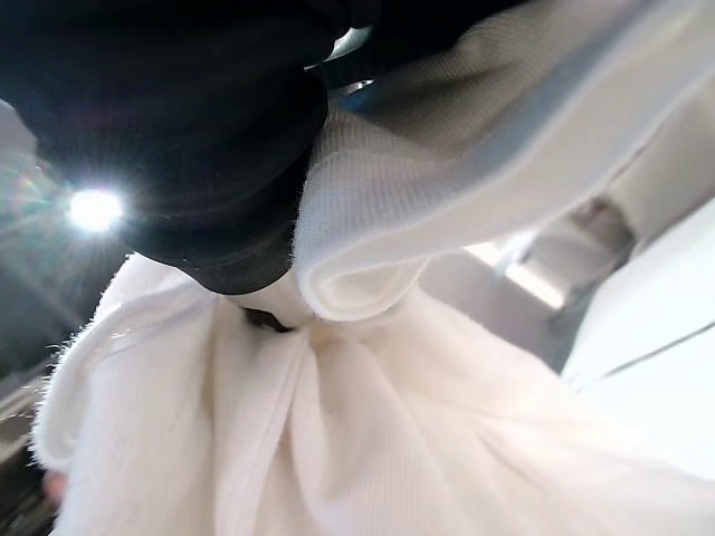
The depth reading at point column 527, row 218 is 6.5 centimetres.
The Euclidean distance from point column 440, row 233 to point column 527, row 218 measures 1.6 centimetres.
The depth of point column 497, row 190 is 6.0 centimetres.
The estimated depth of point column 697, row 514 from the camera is 12.1 centimetres.
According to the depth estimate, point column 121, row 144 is 5.4 centimetres from the camera.
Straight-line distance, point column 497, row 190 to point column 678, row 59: 2.9 centimetres.
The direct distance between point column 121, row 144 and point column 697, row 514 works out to 20.2 centimetres.
